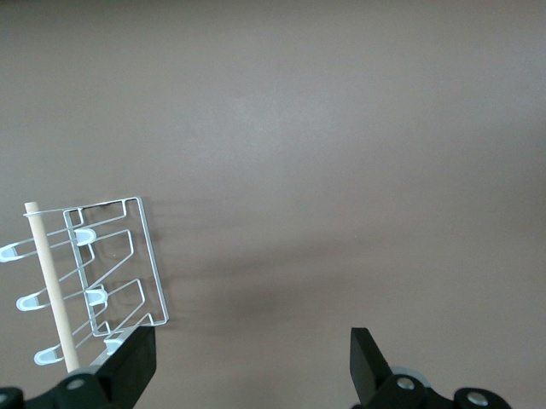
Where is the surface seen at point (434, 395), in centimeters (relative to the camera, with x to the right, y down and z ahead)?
(5.1, 6.0, 10.4)

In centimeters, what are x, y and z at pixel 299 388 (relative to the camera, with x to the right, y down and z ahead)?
(4.3, 32.9, 60.0)

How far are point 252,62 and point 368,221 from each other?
331mm

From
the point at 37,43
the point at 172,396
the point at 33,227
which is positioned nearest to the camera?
the point at 33,227

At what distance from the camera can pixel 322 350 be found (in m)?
0.593

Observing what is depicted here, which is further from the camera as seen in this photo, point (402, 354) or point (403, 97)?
point (402, 354)

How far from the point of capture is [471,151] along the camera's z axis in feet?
1.839

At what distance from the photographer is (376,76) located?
1.795 feet

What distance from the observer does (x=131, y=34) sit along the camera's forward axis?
21.16 inches

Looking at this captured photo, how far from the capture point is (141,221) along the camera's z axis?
22.35 inches

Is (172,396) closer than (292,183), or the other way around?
(292,183)

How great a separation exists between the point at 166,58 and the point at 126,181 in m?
0.215

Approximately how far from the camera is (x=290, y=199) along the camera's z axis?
1.858 feet

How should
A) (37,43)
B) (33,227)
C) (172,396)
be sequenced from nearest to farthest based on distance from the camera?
(33,227) → (37,43) → (172,396)

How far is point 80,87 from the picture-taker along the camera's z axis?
545 mm

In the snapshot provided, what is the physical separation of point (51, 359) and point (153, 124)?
14.62 inches

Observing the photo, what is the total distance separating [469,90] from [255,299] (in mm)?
510

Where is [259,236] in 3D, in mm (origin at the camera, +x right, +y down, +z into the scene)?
(-27, 49, 572)

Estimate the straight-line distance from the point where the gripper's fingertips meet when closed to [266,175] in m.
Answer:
0.415

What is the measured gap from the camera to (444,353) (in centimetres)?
59.5

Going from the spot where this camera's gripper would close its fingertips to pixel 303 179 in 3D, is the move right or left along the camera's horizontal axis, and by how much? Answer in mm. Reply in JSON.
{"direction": "right", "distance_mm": 57}

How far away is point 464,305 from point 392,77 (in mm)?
419

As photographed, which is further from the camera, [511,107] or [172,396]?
[172,396]

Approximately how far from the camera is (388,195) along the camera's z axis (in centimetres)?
56.7

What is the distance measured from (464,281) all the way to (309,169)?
341 millimetres

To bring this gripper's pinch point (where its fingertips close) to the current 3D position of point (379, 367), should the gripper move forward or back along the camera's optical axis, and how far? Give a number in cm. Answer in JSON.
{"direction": "back", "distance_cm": 5.0}

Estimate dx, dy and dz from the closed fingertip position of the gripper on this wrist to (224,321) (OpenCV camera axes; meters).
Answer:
(-0.080, 0.140, 0.423)
